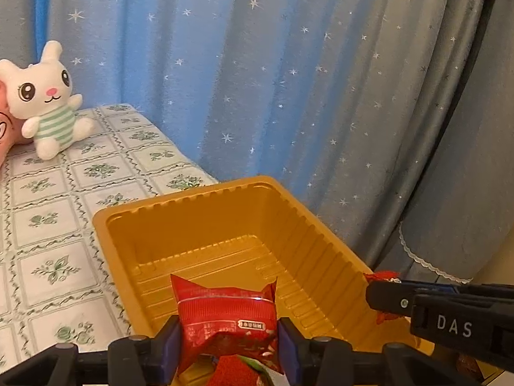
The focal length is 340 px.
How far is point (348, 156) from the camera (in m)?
1.043
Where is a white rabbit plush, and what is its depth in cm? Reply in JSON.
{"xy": [49, 97], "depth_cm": 43.1}
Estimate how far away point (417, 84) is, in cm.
83.0
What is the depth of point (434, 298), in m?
0.128
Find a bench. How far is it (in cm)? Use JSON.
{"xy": [15, 237], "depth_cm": 34.7}
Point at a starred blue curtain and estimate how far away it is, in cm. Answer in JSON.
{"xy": [240, 62], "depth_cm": 74.6}
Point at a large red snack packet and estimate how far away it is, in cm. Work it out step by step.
Location: (229, 318)
Opposite edges: (180, 323), (277, 315)
Apparent size = √((277 − 180)² + (323 − 315)²) = 97 px
Real size ≈ 4.2 cm
Distance = focal length × real size ÷ apparent size = 340 × 4.2 ÷ 97 = 14.7 cm
